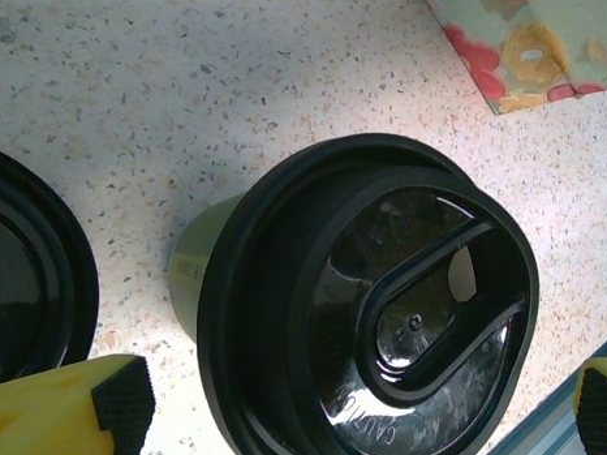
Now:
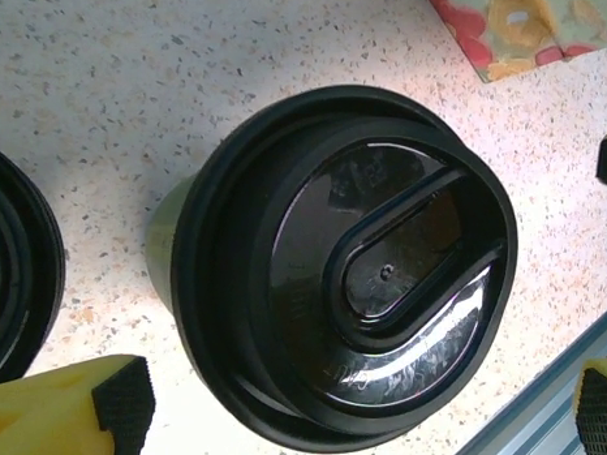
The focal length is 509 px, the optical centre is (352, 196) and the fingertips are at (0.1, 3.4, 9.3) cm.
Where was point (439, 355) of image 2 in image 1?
[462, 409]
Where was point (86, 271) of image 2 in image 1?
[110, 295]
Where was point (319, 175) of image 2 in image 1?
[359, 221]
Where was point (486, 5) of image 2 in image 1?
[501, 42]
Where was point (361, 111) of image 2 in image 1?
[394, 159]
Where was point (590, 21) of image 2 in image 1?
[604, 62]
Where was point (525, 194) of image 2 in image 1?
[531, 225]
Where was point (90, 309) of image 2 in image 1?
[112, 333]
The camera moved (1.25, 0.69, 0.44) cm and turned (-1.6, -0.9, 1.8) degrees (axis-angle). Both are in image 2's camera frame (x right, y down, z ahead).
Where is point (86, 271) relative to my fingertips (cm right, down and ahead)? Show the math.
In image 1: (110, 295)
Lens distortion: small
Without the rotation = (110, 295) rotated by (1.6, 0.9, -1.8) degrees = (124, 287)
Parallax in x = 124 − 86 = 38 px
Pixels from centre = 124 − 352 = -228 px
Depth = (focal length × move right − pixels from centre × move ahead) / parallax = (509 × 1.25 − (-228) × 0.44) / 38 = (636.25 − (-100.32)) / 38 = 736.57 / 38 = 19.4 cm
Right of the camera ≈ -10.3 cm
Down from the camera ≈ 2.9 cm
Offset = (right, down, depth) − fingertips = (-10.3, 2.9, 19.4) − (0.1, 3.4, 9.3) = (-10.4, -0.5, 10.1) cm
Between the fingers? no
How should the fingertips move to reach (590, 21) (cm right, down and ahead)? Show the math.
In image 1: (604, 62)
Lens distortion: small
Without the rotation = (604, 62) rotated by (1.6, 0.9, -1.8) degrees = (611, 37)
Parallax in x = 611 − 590 = 21 px
Pixels from centre = 611 − 352 = 259 px
Depth = (focal length × move right − pixels from centre × move ahead) / parallax = (509 × 1.25 − 259 × 0.44) / 21 = (636.25 − 113.96) / 21 = 522.29 / 21 = 24.9 cm
Right of the camera ≈ 11.8 cm
Down from the camera ≈ -8.6 cm
Offset = (right, down, depth) − fingertips = (11.8, -8.6, 24.9) − (0.1, 3.4, 9.3) = (11.7, -12.0, 15.6) cm
Between the fingers? no
